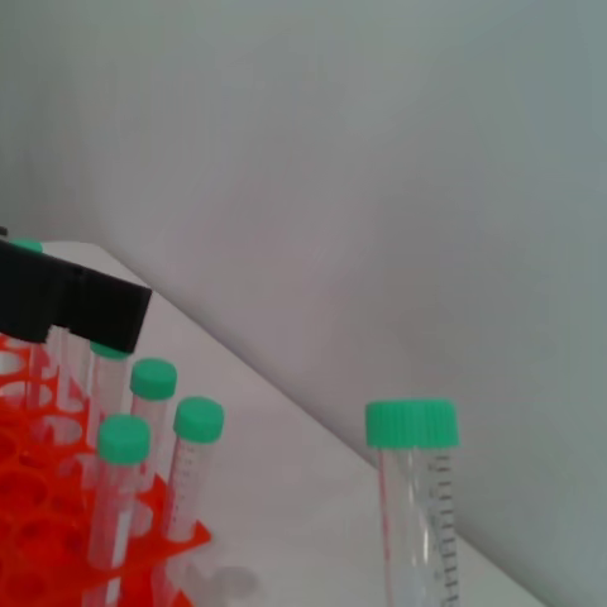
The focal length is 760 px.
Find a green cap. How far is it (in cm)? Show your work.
Position in the image: (200, 416)
Edge pixels: (176, 415), (222, 424)
Size in the image = sqrt((222 - 176)^2 + (424 - 415)^2) = 47 px
Real size: about 1.9 cm
Distance = focal length * real size / size in the image = 760 * 1.9 / 47 = 30.7 cm
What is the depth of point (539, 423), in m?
0.454
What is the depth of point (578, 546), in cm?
45.0
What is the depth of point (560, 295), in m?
0.431
